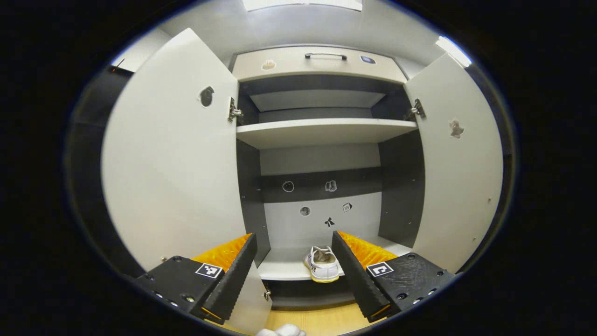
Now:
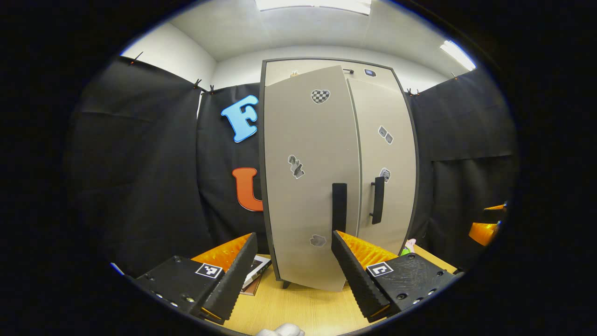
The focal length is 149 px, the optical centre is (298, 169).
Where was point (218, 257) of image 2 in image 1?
on the gripper
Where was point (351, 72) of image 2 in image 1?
[344, 58]
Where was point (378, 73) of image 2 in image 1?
[378, 61]
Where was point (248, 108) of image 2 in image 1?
hidden
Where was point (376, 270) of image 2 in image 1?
on the gripper
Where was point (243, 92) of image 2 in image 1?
hidden
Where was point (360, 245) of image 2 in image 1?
on the gripper
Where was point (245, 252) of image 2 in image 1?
on the gripper
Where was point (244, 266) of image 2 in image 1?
on the gripper
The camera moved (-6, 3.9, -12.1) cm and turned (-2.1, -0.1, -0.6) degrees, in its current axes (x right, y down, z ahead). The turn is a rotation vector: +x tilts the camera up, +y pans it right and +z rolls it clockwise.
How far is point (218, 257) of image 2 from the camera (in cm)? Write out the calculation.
In image 1: it moves with the camera, so can't triangulate
Depth ~ 7.8 cm
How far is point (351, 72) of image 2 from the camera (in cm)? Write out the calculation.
In image 1: (344, 58)
Lens distortion: too large to triangulate
Depth ~ 37.3 cm
